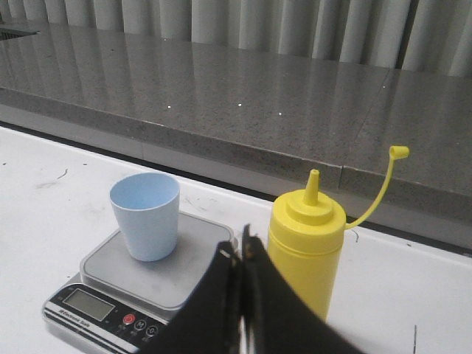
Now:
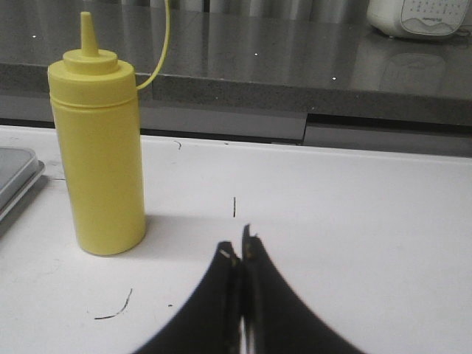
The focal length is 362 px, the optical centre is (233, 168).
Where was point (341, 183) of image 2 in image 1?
out of view
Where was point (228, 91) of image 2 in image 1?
[423, 195]
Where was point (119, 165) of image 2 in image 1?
[315, 297]
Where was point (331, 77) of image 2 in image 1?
out of view
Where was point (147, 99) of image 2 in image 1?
[333, 187]
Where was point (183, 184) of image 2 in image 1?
[359, 291]
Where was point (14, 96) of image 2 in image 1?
[219, 165]
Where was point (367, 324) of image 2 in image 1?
out of view
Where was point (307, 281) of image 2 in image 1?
out of view
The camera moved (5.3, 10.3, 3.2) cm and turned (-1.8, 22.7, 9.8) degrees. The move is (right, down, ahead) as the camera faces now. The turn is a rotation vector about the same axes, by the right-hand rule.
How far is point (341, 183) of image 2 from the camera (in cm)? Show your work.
In image 1: out of view, so can't triangulate
Depth ≈ 47.2 cm
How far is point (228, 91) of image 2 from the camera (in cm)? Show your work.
In image 1: (423, 195)
Lens distortion: small
Without the rotation = (423, 195) rotated by (1.8, -22.7, -9.8) degrees = (266, 164)
Parallax in y = 164 - 91 = 73 px
Pixels from centre = 164 - 168 = -4 px
Depth = (focal length · move down - pixels from centre · move ahead) / parallax = (362 · 10.3 - (-4) · 3.2) / 73 = (3728.6 - (-12.8)) / 73 = 3741.4 / 73 = 51.3 cm
